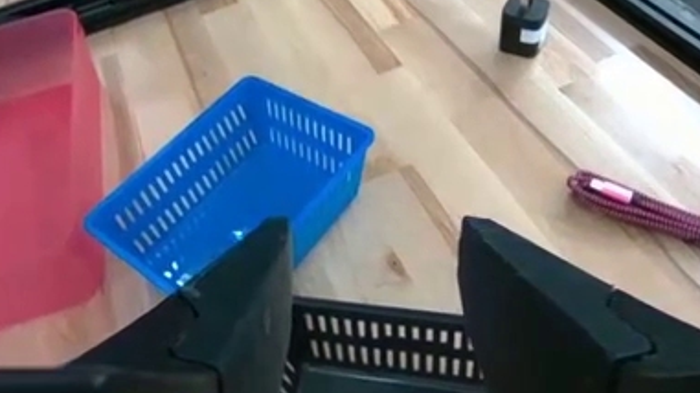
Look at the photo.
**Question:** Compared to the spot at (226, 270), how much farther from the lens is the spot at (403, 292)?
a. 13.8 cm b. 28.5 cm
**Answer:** b.

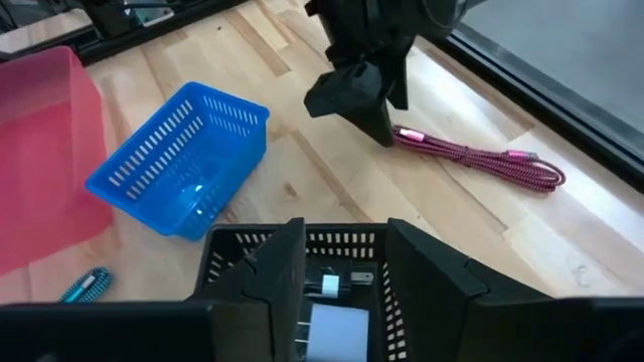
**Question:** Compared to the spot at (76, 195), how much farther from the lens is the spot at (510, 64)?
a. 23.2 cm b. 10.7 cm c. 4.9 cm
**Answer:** b.

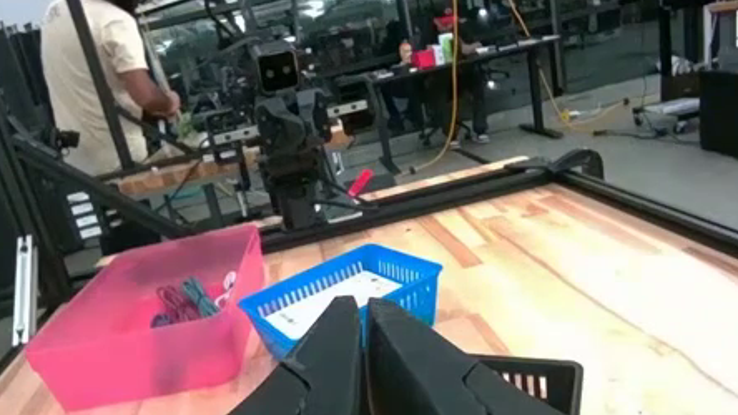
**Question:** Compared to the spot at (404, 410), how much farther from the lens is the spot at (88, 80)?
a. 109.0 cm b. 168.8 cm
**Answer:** b.

